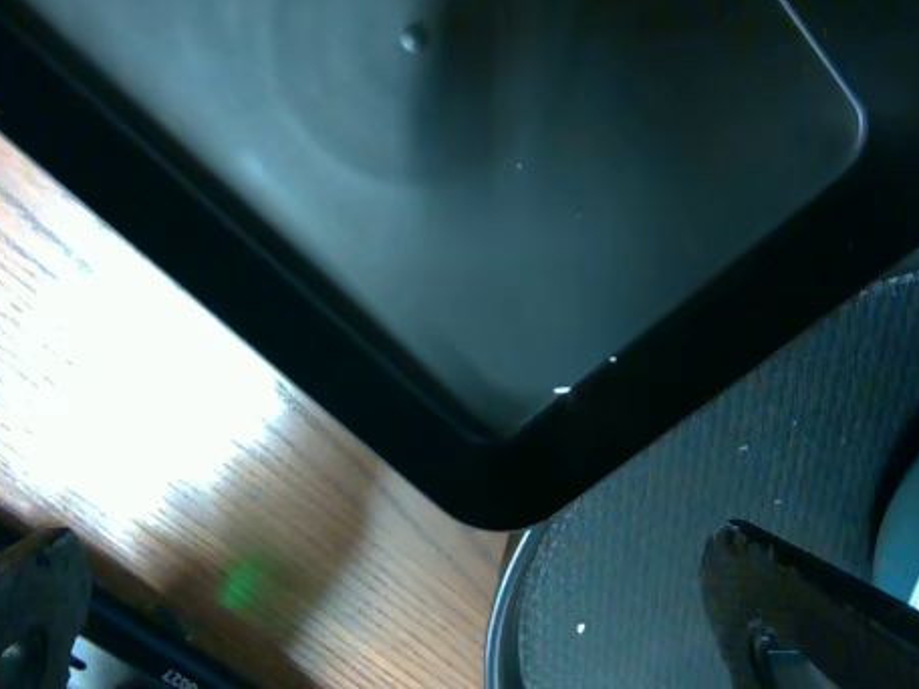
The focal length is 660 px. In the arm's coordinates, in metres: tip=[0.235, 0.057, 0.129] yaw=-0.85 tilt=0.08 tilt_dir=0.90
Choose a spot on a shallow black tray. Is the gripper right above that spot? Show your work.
Shallow black tray: pixel (778, 67)
Going straight down, the gripper lands at: (400, 276)
Offset right in the picture ≈ 0.112 m
Offset up in the picture ≈ 0.069 m
Picture right, in the arm's axes = (cos(yaw), sin(yaw)) = (cos(-0.85), sin(-0.85)) = (0.660, -0.751)
Picture up, in the arm's axes = (-sin(yaw), cos(yaw)) = (0.751, 0.660)
Move = offset right × picture right + offset up × picture up = 0.112 × (0.660, -0.751) + 0.069 × (0.751, 0.660) = (0.126, -0.039) m
Target = tip + move = (0.235, 0.057) + (0.126, -0.039) = (0.361, 0.018) m
Length of the move = √(0.126² + (-0.039)²) = 0.132 m
Lined up (within 0.02 m)? 0.132 ≥ 0.02, so no
